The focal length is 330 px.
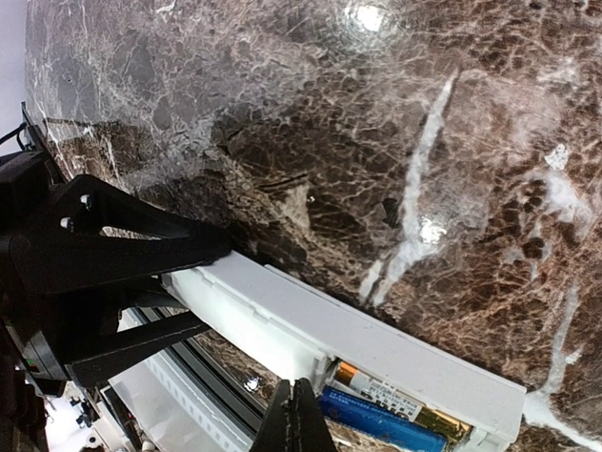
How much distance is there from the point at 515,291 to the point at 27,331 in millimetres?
159

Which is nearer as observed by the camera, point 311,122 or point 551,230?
point 551,230

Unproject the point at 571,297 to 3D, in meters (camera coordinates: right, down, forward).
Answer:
(0.069, 0.018, 0.062)

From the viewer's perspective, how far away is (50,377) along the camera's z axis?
0.099 meters

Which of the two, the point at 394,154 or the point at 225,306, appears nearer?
the point at 394,154

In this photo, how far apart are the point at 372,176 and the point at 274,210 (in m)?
0.040

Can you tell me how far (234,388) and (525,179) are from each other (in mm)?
187

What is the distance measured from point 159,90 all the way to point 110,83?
64 millimetres

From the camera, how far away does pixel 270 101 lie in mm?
100

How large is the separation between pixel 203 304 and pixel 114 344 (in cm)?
4.2

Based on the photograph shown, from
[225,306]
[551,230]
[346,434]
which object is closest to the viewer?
[551,230]

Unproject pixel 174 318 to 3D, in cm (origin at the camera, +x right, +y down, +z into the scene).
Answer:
(-5.4, 3.9, 12.8)

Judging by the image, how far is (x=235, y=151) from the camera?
0.117 meters

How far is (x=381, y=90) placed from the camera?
3.08 inches

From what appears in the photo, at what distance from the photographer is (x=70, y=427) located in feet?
7.455

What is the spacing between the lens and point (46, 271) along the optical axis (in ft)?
0.266

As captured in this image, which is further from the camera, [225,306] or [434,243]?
[225,306]

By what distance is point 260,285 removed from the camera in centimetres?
10.9

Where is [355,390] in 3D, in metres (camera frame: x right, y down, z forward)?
(0.016, 0.048, 0.086)

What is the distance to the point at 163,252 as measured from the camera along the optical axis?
0.106 metres

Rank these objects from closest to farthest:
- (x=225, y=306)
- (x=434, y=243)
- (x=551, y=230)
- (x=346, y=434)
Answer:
1. (x=551, y=230)
2. (x=434, y=243)
3. (x=225, y=306)
4. (x=346, y=434)

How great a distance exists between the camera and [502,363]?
0.078 m

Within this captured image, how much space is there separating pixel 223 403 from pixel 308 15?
23.4 centimetres
